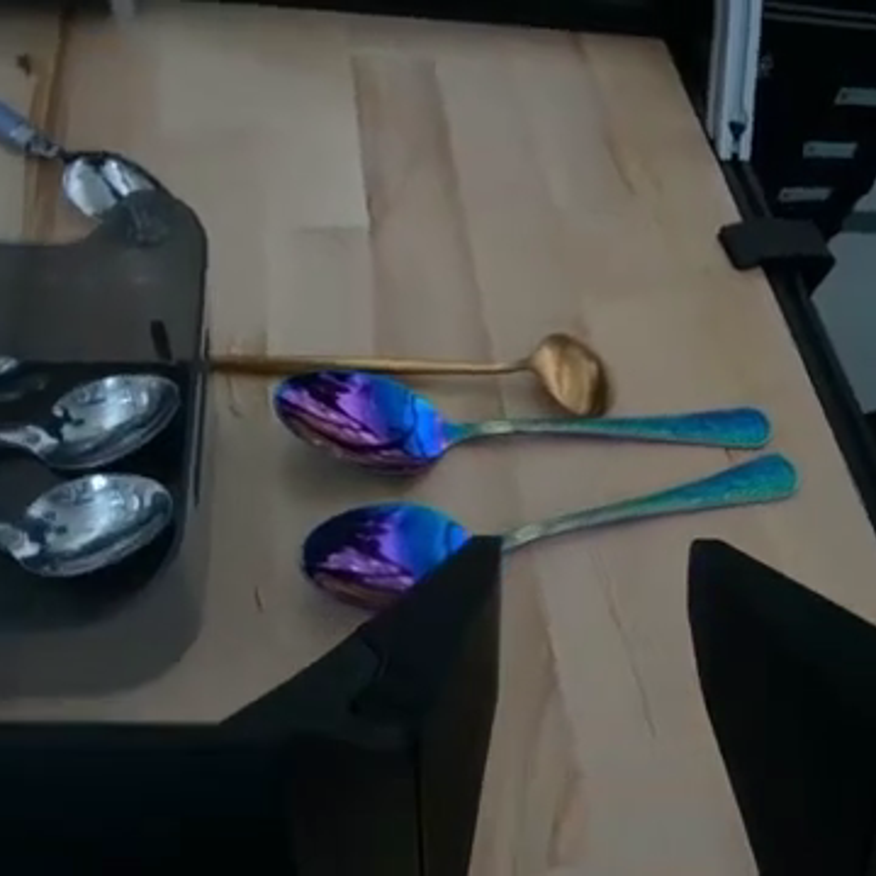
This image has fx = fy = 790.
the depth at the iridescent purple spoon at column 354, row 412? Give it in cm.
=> 27.7 centimeters.
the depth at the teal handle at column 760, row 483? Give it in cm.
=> 32.7 centimeters.
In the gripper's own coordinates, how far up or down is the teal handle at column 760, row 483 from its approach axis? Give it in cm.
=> Down: 7.1 centimeters.
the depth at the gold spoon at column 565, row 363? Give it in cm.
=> 32.8 centimeters.
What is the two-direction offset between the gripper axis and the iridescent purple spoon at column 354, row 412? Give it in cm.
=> Left: 7.4 centimeters / down: 2.8 centimeters.
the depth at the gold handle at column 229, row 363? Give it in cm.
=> 30.3 centimeters.
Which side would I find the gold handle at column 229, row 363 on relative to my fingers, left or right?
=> Left.
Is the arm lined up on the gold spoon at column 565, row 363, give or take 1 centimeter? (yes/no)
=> No.
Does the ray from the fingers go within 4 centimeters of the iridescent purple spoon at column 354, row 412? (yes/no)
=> No.
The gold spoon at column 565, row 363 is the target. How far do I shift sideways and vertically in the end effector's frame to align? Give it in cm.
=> Right: 0.2 centimeters / down: 2.5 centimeters.
